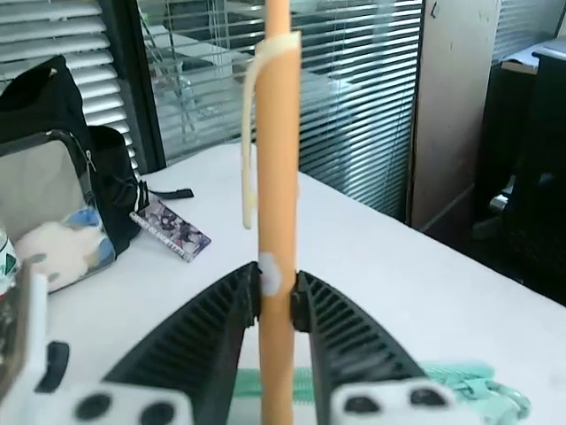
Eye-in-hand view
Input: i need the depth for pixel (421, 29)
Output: Roughly 91 cm
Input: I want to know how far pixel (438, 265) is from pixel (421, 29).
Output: Roughly 65 cm
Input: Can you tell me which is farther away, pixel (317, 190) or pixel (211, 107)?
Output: Pixel (211, 107)
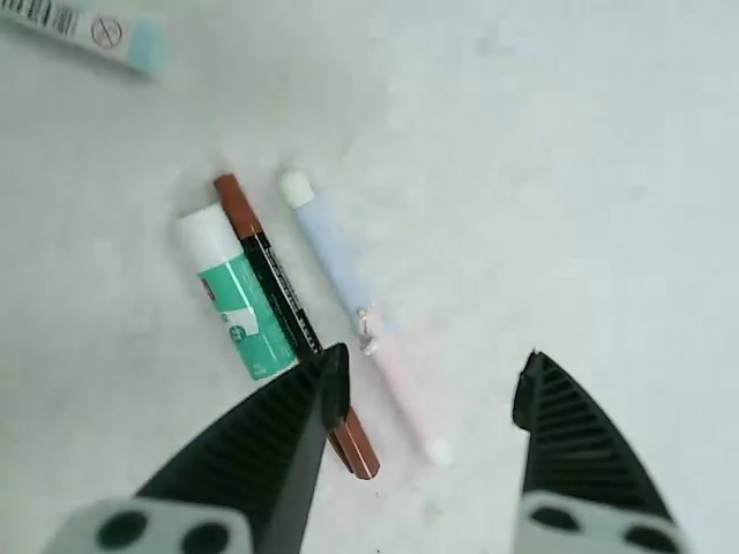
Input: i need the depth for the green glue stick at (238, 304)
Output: Roughly 20 cm
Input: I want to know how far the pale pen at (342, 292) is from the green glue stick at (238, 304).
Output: Roughly 4 cm
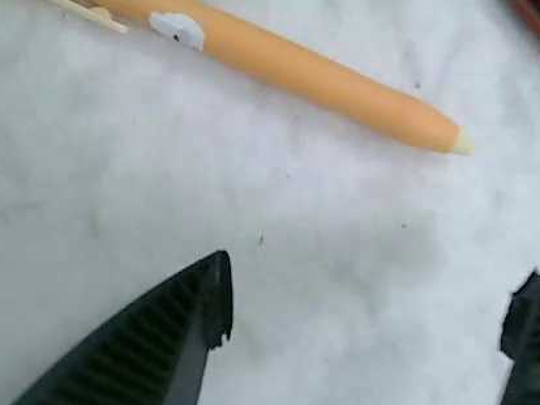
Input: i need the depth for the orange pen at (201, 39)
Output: Roughly 14 cm
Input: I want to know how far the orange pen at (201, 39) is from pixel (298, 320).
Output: Roughly 7 cm
